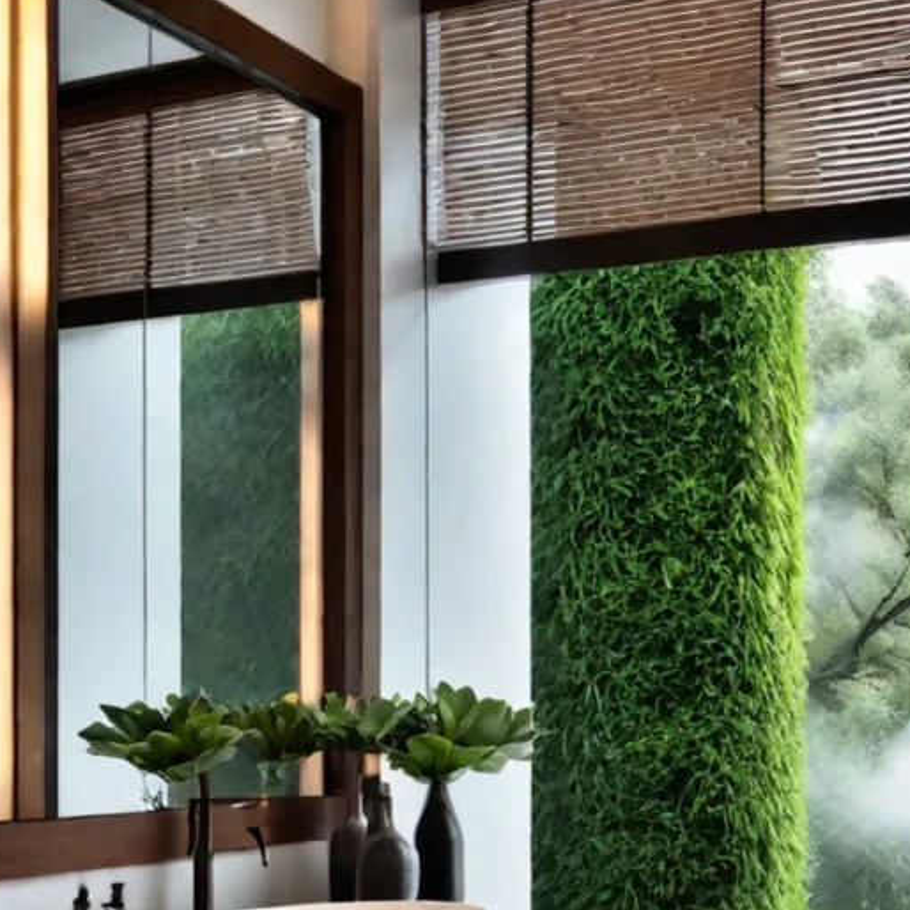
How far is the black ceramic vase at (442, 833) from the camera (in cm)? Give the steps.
Edges: (439, 779), (439, 902)
Actual size ≈ 21.6 cm
Size in the image = 902 - 779 = 123 px
Focal length ≈ 1620 px
Depth = focal length × actual size / size in the image = 1620 × 21.6 / 123 = 284.5 cm
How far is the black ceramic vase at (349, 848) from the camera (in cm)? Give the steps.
Edges: (358, 805), (344, 902)
Actual size ≈ 16.9 cm
Size in the image = √((358 - 344)² + (902 - 805)²) = 98 px
Depth = focal length × actual size / size in the image = 1620 × 16.9 / 98 = 279.4 cm
